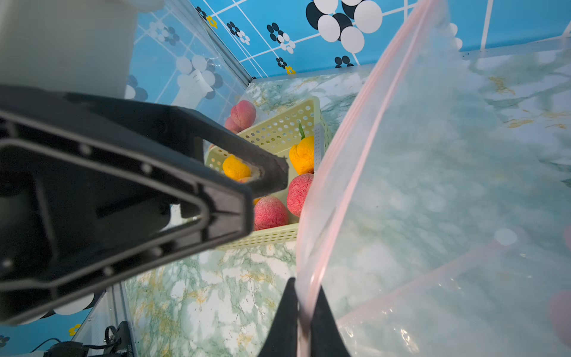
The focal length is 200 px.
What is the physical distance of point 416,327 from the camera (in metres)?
0.21

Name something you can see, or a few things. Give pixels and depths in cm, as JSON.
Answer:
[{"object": "peaches", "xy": [270, 212], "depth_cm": 31.1}]

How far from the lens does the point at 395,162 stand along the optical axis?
29.7cm

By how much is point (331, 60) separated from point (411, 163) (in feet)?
1.13

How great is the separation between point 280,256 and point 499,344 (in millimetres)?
253

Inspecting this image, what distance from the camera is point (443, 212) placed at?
0.24 meters

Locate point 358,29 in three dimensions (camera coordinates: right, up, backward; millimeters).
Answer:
(126, 277, -409)

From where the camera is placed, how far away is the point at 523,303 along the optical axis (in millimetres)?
177

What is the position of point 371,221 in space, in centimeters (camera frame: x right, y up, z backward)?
(10.3, -6.0, -27.7)

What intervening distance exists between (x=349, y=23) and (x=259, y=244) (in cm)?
44.0

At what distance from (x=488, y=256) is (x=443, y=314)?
7.2cm

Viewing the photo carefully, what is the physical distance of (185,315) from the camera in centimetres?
37.3

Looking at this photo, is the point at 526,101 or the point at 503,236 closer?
the point at 503,236

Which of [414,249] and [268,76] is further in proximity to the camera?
[268,76]

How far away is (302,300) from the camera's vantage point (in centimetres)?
7.3

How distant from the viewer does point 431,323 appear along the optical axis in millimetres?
201

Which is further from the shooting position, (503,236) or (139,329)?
(139,329)

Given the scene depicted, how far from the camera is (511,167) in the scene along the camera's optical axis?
22.4cm
